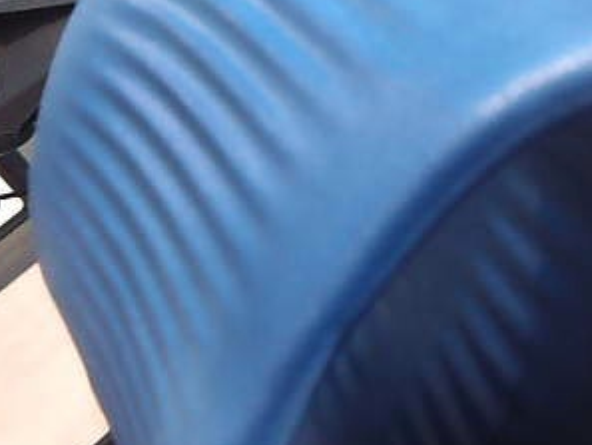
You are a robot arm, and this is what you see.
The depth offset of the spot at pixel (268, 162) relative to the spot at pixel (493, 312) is -8.4 centimetres.
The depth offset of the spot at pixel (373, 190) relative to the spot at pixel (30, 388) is -228.4 centimetres.
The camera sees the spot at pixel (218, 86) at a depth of 10.6 centimetres.
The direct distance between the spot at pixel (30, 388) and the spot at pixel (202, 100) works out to 240.1 centimetres.
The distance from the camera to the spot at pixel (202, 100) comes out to 10.6 centimetres.
